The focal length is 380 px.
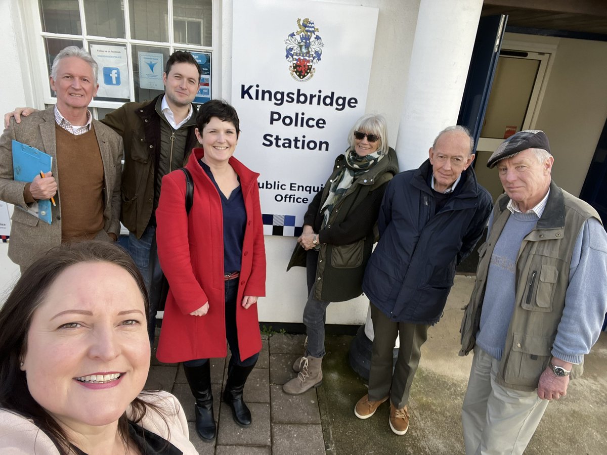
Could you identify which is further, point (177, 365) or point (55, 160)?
point (177, 365)

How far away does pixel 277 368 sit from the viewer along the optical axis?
121 inches

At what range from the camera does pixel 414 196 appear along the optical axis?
2.21 meters

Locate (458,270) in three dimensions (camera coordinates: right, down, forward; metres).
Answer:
(1.96, 0.54, 4.77)

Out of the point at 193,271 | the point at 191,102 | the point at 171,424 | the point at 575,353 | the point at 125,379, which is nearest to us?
the point at 125,379

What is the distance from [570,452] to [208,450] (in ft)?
8.00

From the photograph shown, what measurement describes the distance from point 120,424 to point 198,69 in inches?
81.4

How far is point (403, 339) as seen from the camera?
247 cm

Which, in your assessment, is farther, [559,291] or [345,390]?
[345,390]

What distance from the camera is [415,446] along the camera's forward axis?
253 centimetres

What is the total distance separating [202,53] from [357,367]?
2.75m

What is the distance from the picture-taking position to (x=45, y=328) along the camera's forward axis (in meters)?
0.87

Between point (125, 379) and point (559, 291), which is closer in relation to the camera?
point (125, 379)

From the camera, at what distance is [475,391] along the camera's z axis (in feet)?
7.05

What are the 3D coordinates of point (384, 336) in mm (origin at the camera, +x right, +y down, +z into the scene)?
(545, 735, 2525)

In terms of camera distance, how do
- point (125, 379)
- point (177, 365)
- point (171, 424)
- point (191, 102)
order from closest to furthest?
point (125, 379) → point (171, 424) → point (191, 102) → point (177, 365)

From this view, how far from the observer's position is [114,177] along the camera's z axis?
239cm

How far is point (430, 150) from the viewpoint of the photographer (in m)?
2.21

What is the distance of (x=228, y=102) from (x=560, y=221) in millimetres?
2284

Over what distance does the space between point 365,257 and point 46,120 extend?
2.12m

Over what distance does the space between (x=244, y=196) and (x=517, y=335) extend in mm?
1580

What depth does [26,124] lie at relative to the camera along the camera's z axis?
2131mm

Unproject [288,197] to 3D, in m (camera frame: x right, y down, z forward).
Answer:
(-0.12, -0.24, 3.03)
